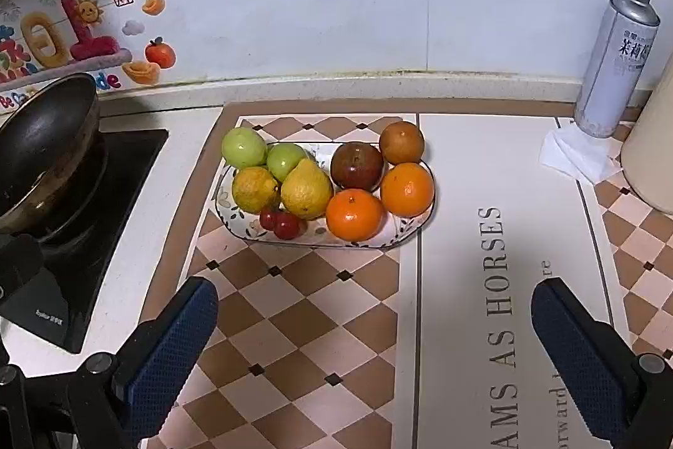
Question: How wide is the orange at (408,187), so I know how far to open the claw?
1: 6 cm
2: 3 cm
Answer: 1

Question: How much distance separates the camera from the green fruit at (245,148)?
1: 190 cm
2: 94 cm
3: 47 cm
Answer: 3

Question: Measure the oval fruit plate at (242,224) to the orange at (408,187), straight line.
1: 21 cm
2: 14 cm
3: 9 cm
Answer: 1

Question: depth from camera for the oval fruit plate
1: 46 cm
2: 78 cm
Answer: 1

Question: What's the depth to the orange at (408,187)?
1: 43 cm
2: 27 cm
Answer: 1

